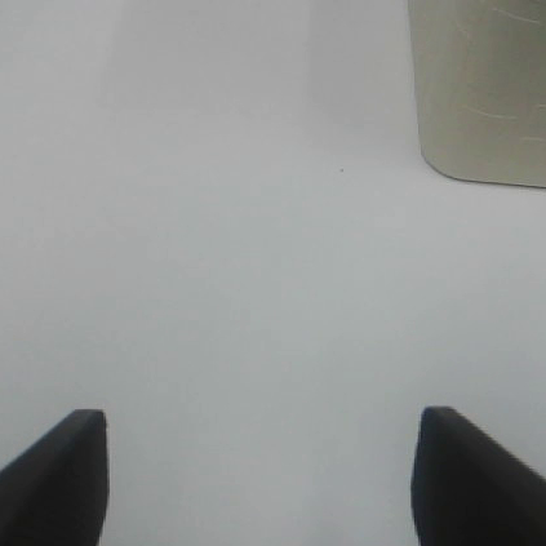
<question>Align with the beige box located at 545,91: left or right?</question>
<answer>right</answer>
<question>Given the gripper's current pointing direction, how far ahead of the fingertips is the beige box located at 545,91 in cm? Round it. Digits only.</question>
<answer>29</answer>
